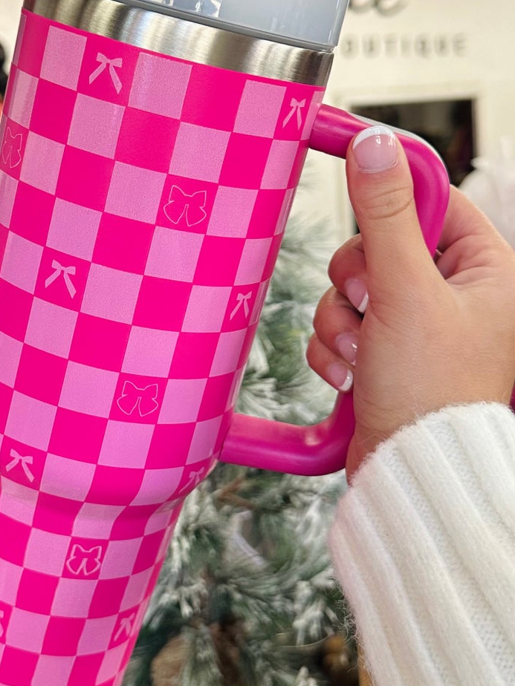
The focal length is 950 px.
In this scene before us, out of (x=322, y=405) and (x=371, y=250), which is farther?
(x=322, y=405)

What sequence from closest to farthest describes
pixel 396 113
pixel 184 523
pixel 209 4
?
pixel 209 4
pixel 184 523
pixel 396 113

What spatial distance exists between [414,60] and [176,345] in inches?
124

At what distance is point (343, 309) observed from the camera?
587 millimetres

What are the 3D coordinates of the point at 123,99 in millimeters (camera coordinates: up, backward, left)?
(102, -385, 56)

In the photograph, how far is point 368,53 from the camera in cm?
318

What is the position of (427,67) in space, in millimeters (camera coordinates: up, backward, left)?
(995, -3408, -611)

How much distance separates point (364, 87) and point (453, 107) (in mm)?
527

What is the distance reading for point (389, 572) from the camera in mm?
477

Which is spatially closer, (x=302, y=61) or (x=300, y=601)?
(x=302, y=61)

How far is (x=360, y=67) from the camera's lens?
3.15 m

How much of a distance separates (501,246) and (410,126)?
2.84 metres

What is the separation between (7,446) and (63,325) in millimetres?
67

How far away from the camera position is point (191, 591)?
72 cm

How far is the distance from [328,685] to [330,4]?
67 cm

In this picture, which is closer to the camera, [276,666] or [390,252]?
[390,252]

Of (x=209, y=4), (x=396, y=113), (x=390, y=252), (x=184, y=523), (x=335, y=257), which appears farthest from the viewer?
(x=396, y=113)

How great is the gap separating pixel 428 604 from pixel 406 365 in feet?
0.37

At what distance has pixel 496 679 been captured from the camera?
44cm

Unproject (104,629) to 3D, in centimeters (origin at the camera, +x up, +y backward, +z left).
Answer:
(-15, -50, 8)

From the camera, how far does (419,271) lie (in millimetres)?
476

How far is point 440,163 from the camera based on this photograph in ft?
1.54

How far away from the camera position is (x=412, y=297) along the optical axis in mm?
479
